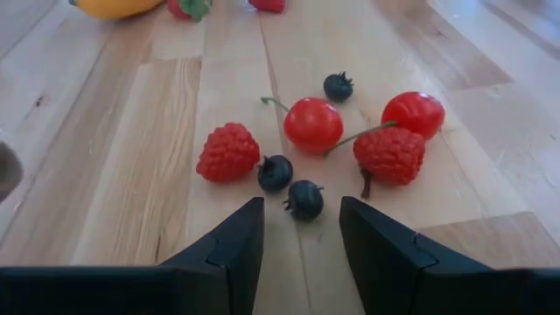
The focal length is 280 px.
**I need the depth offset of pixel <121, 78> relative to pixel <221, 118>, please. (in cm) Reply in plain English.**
Pixel <121, 78> is 3.2 cm farther back.

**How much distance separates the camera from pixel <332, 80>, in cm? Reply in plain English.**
I'd say 15.0 cm.

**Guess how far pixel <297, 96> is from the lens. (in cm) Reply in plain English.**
16.0 cm or so.

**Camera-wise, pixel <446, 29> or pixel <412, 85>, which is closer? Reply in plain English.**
It looks like pixel <412, 85> is nearer.

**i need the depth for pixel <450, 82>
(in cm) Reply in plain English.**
It's about 15.9 cm away.

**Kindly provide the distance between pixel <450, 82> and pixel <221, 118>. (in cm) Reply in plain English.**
Straight line: 12.9 cm.

